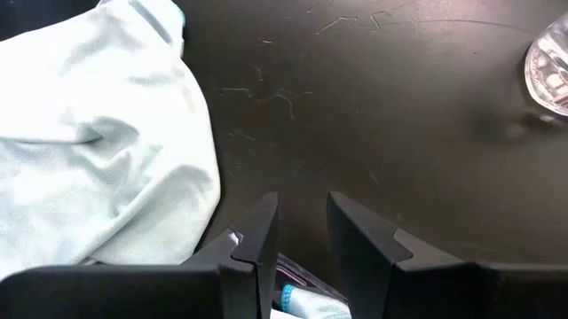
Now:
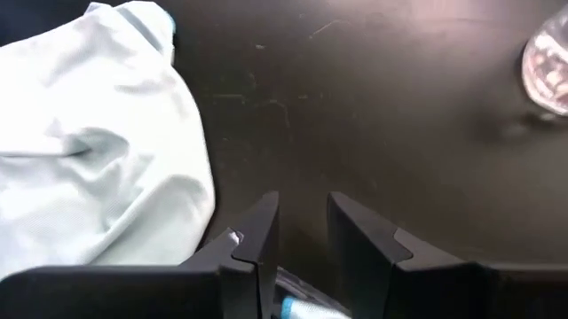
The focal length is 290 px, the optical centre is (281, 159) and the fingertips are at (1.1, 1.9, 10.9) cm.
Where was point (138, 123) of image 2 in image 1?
[148, 114]
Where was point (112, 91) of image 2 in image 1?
[123, 82]
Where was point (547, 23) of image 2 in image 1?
[550, 26]
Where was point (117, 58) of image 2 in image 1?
[129, 50]
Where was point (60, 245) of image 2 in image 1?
[72, 229]
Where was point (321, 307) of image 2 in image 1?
[320, 294]
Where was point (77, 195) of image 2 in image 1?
[88, 181]
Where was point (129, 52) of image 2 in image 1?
[140, 44]
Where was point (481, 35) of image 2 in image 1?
[485, 35]
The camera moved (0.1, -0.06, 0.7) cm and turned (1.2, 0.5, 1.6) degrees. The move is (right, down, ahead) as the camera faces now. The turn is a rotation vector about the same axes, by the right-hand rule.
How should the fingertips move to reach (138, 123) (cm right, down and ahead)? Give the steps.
Match in image 1: (148, 114)
Lens distortion: small
With the camera's turn undone = (148, 114) rotated by (-1.2, -0.5, -1.6) degrees = (144, 124)
Disparity in x = 144 - 138 = 6 px, too small to triangulate
Depth ≈ 20.6 cm
Right of the camera = (x - centre x) × depth / focal length = (138 - 281) × 20.6 / 290 = -10.2 cm
Down from the camera = (y - centre y) × depth / focal length = (123 - 159) × 20.6 / 290 = -2.6 cm
From the fingertips = (right, down, depth) - fingertips = (-10.2, -2.6, 20.6) - (1.1, 1.9, 10.9) = (-11.3, -4.5, 9.7) cm
Between the fingers? no
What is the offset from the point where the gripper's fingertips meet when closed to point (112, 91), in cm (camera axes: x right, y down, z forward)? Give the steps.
Match in image 1: (123, 82)
Lens distortion: small
With the camera's turn undone = (123, 82) rotated by (-1.2, -0.5, -1.6) degrees = (119, 93)
Disparity in x = 119 - 112 = 7 px, too small to triangulate
Depth ≈ 21.2 cm
Right of the camera = (x - centre x) × depth / focal length = (112 - 281) × 21.2 / 290 = -12.4 cm
Down from the camera = (y - centre y) × depth / focal length = (91 - 159) × 21.2 / 290 = -5.0 cm
From the fingertips = (right, down, depth) - fingertips = (-12.4, -5.0, 21.2) - (1.1, 1.9, 10.9) = (-13.5, -6.9, 10.3) cm
Between the fingers? no
